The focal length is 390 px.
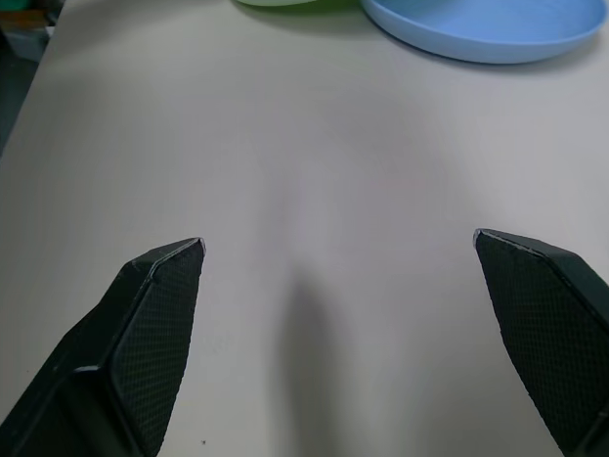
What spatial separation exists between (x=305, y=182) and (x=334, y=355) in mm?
84

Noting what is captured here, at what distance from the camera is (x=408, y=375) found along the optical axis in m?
0.129

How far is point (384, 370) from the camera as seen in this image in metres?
0.131

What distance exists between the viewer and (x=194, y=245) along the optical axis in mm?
94

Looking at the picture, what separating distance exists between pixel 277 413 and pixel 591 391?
8.9 cm

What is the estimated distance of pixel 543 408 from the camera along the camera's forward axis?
0.072 metres

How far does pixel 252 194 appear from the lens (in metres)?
0.179

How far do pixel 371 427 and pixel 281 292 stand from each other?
0.056 metres

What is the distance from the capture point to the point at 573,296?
66 mm

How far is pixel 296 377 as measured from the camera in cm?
13.0

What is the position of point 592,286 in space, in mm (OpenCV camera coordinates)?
(50, 10, 67)

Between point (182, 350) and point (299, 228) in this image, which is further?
point (299, 228)

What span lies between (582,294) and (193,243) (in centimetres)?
8.0

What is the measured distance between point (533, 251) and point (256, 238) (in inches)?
4.25

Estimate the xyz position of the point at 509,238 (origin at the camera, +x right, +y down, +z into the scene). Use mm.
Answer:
(48, 2, 89)

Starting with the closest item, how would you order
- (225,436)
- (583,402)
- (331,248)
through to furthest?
(583,402) < (225,436) < (331,248)

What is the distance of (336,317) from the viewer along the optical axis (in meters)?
0.143

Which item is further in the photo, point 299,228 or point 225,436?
point 299,228

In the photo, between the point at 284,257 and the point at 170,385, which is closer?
the point at 170,385

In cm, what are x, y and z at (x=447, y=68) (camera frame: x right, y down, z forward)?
(9.3, -10.4, 25.0)

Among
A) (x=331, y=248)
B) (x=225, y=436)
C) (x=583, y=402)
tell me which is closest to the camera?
(x=583, y=402)

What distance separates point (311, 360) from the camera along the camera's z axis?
5.26 inches
